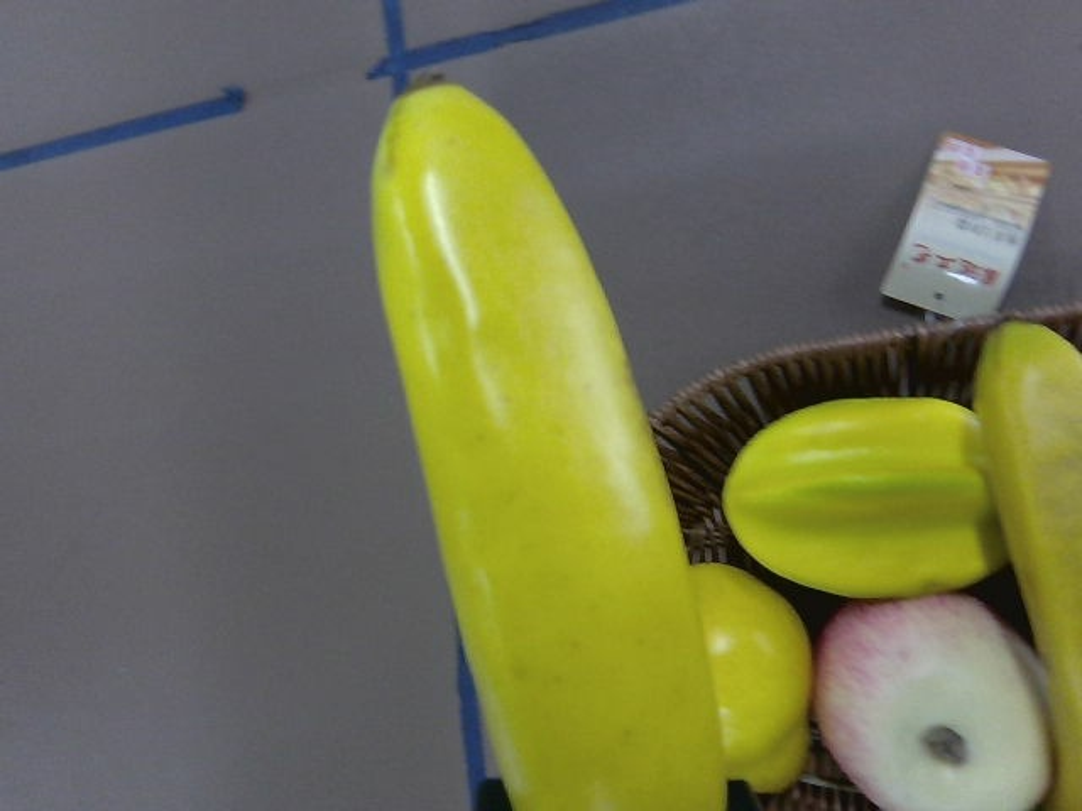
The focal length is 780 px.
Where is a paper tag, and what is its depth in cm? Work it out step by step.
Position in the image: (971, 220)
Opposite edges: (935, 311), (1000, 148)
Apparent span = sqrt((1000 - 935)^2 + (311 - 148)^2) = 175 px
True span ≈ 7.2 cm
Distance = focal length * true span / apparent span = 780 * 7.2 / 175 = 32.1 cm
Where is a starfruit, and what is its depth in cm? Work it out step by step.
Position in the image: (854, 497)
Opposite edges: (844, 398), (875, 597)
Apparent span = sqrt((875 - 844)^2 + (597 - 398)^2) = 201 px
True span ≈ 7.1 cm
Distance = focal length * true span / apparent span = 780 * 7.1 / 201 = 27.6 cm
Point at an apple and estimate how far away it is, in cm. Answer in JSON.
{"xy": [930, 708], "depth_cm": 24.7}
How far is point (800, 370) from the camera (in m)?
0.300
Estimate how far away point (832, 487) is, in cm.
26.4
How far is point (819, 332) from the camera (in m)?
0.337
